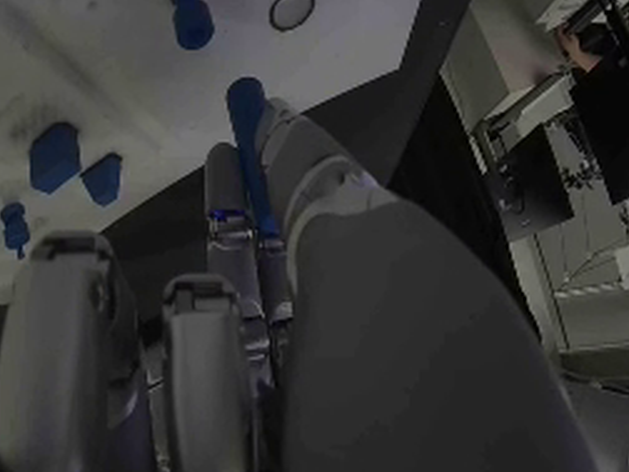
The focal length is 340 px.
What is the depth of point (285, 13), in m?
0.14
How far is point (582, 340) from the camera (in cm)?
348.7
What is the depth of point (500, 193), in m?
1.30
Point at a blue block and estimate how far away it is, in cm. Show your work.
Pixel: (56, 156)
Endpoints: (54, 126), (54, 191)
Apparent size = 191 - 126 = 65 px
Actual size ≈ 2.3 cm
Distance from the camera = focal length × actual size / apparent size = 340 × 2.3 / 65 = 12.0 cm
